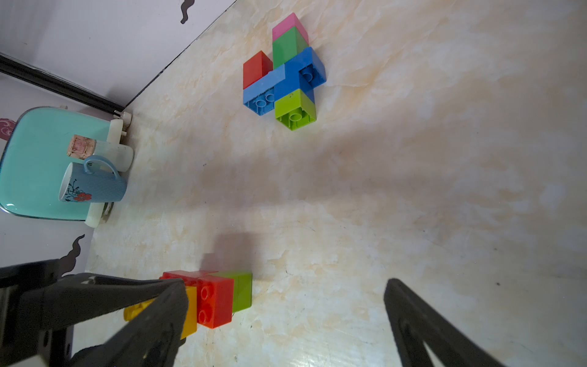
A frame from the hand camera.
Aim at the pink brick image vertical direction: up
end effector lateral offset to the pink brick: right by 3 mm
the pink brick axial distance ahead of gripper: 214 mm
